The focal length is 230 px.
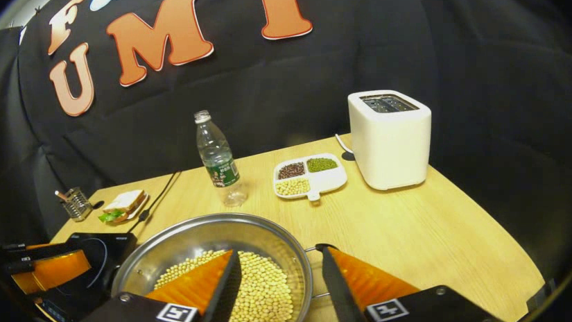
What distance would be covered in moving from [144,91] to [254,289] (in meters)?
0.741

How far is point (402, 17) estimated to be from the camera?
0.570m

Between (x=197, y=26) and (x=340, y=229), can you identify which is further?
(x=197, y=26)

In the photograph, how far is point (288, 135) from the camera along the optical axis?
77.5cm

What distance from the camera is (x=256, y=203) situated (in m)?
0.461

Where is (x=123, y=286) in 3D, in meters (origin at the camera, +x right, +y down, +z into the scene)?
(-0.225, 0.204, 0.197)

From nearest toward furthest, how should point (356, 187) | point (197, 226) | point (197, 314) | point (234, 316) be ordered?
point (197, 314) < point (234, 316) < point (197, 226) < point (356, 187)

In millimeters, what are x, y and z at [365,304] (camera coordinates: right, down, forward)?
(38, 77, 79)

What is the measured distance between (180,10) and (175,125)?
1.525ft

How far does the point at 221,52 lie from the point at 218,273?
2.271 ft

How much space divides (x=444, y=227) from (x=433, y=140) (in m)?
0.689

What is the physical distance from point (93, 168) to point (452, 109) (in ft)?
5.145

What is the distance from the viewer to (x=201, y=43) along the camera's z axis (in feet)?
1.877

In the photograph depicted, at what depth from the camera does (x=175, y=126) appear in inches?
27.65

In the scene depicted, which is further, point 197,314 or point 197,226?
point 197,226

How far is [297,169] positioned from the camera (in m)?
0.530

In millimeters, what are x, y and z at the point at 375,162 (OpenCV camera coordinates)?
(160, 4, 377)

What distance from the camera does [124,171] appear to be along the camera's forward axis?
2.495 ft

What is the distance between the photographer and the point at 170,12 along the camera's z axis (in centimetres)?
48.7

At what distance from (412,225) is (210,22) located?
791mm

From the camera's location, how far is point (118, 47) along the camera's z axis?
0.507 m

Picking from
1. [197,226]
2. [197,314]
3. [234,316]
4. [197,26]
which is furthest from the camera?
[197,26]

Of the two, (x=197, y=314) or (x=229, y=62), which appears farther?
(x=229, y=62)
